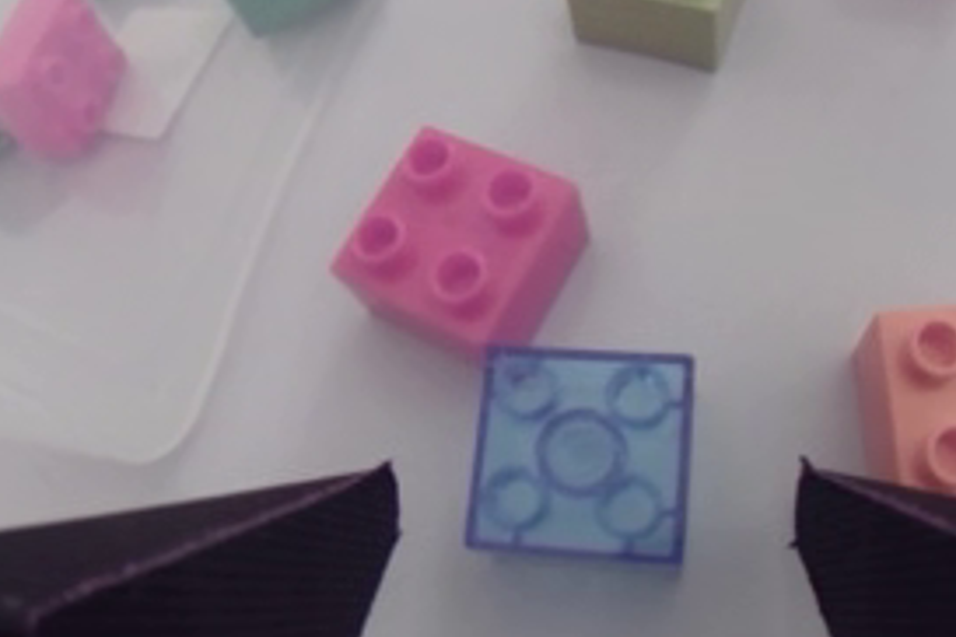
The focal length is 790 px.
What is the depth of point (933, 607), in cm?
6.8
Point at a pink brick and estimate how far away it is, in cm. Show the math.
Position in the image: (467, 239)
Opposite edges: (414, 331), (514, 158)
Size in pixels = √((514 − 414)² + (331 − 158)²) = 200 px
Physical size ≈ 3.2 cm
Distance = focal length × physical size / size in pixels = 790 × 3.2 / 200 = 12.6 cm
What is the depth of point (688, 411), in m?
0.113
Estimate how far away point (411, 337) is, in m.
0.141
